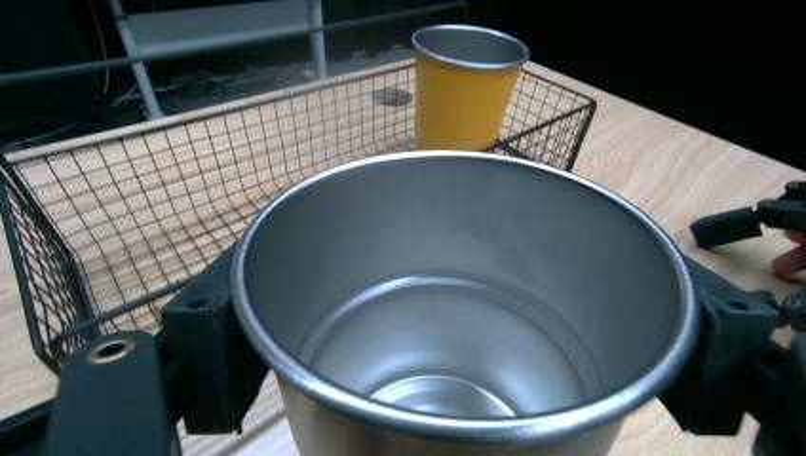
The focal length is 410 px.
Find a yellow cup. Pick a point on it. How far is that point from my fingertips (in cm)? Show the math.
Where the fingertips would meet: pixel (440, 251), depth ≈ 11.2 cm
Yellow cup: pixel (466, 86), depth ≈ 27.4 cm
Forward = object depth - fingertip depth = 27.4 - 11.2 = 16.2 cm
Right of the fingertips ≈ 3.3 cm
Down from the fingertips ≈ -10.1 cm
Straight-line distance = √(forward² + right² + down²) = √(16.2² + 3.3² + (-10.1)²) = 19.4 cm
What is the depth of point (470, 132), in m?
0.30
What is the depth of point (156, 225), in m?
0.30
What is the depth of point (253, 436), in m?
0.20
